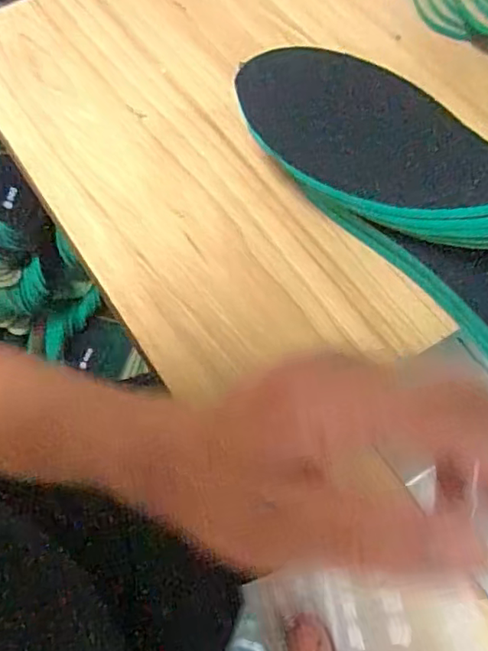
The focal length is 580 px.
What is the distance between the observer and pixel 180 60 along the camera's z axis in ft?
1.26

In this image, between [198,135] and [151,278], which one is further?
[198,135]

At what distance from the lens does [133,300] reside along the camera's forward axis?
317mm

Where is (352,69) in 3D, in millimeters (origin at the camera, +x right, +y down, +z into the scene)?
(61, -144, 321)

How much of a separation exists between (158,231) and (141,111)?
0.314 feet

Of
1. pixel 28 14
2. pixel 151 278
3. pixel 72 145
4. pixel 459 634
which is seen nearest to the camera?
pixel 459 634

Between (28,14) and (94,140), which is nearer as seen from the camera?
(94,140)

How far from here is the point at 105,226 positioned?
33.2 cm

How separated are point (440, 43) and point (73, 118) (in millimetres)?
258

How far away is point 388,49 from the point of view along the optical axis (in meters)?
0.40

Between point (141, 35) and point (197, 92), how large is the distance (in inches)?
2.58

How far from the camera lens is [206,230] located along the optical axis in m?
0.33

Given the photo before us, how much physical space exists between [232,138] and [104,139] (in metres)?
0.08

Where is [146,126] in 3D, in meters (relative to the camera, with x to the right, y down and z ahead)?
(-0.062, -0.127, 0.364)

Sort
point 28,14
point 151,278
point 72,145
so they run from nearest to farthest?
point 151,278
point 72,145
point 28,14

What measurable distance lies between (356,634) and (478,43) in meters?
0.38

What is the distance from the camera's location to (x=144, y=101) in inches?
14.66

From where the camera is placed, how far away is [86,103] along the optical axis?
374mm

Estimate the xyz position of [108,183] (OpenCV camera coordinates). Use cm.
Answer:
(-8.2, -8.6, 34.4)

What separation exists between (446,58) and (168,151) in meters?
0.21

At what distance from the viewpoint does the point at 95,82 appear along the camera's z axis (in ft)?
1.25

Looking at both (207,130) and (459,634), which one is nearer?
(459,634)

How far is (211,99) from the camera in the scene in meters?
0.37
